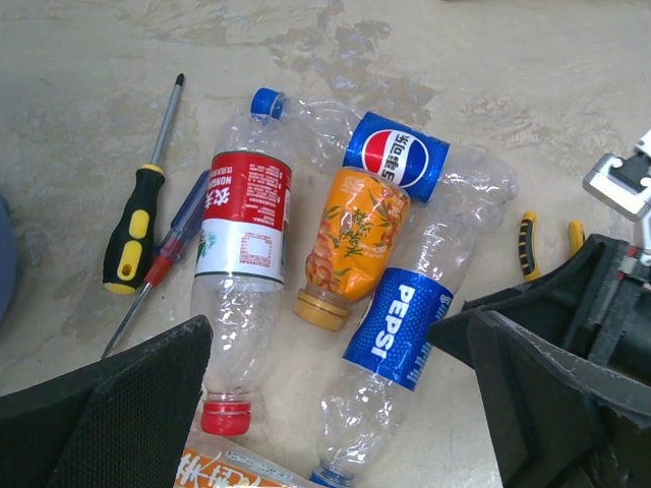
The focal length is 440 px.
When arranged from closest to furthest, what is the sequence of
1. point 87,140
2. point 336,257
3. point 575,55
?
point 336,257 < point 87,140 < point 575,55

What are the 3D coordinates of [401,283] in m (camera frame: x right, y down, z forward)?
(0.056, 0.029, 0.316)

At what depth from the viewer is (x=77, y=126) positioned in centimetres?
38.8

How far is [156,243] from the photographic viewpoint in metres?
0.36

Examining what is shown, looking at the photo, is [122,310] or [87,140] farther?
[87,140]

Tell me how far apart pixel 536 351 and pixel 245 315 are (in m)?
0.23

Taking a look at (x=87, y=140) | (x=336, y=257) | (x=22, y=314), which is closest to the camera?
(x=336, y=257)

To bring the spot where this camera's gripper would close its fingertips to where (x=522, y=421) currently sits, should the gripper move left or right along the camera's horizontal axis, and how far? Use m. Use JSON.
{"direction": "right", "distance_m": 0.039}

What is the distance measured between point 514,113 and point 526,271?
0.553 feet

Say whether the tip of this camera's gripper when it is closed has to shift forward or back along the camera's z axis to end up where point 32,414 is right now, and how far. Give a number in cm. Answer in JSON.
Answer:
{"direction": "back", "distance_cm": 7.5}

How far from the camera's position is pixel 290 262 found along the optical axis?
1.214ft

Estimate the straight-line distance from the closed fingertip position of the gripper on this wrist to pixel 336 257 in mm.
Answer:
166

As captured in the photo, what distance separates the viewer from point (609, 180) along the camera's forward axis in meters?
0.25

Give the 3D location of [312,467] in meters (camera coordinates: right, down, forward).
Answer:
(-0.009, 0.167, 0.328)

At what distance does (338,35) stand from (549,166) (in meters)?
0.25

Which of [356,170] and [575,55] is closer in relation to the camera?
[356,170]

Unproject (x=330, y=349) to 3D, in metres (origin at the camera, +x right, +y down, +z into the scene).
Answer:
(0.004, 0.085, 0.353)

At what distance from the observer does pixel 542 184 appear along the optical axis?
0.41m

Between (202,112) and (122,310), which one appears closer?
(122,310)

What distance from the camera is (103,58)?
0.41m

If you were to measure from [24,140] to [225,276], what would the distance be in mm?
221

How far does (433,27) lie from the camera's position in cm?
45.1

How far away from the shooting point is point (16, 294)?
34.7cm

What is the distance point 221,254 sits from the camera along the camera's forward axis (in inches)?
11.99

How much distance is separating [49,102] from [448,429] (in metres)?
0.43

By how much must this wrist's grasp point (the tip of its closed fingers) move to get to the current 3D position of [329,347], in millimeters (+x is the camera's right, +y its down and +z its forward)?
(-4, 58, 206)
